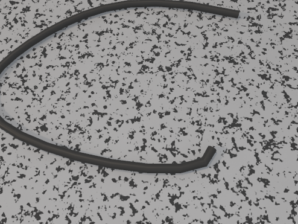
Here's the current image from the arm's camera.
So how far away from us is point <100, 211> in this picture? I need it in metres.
0.182 metres.

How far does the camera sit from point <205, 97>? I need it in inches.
8.3 inches.

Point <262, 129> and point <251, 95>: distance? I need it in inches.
0.9 inches.

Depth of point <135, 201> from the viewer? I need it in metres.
0.184 metres.

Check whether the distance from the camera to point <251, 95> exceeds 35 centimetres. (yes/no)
No.

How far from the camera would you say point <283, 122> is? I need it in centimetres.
20.3 centimetres.

